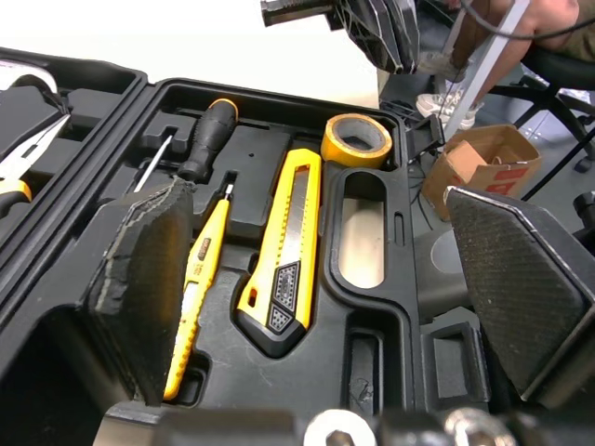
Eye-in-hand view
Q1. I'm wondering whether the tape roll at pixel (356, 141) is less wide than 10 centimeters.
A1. Yes.

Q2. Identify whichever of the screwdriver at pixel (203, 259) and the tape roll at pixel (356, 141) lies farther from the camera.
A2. Of the pair the screwdriver at pixel (203, 259) and the tape roll at pixel (356, 141), the one farther out is the tape roll.

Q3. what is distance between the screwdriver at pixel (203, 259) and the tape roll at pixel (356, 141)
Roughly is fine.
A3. The real-world distance between the screwdriver at pixel (203, 259) and the tape roll at pixel (356, 141) is approximately 13 centimeters.

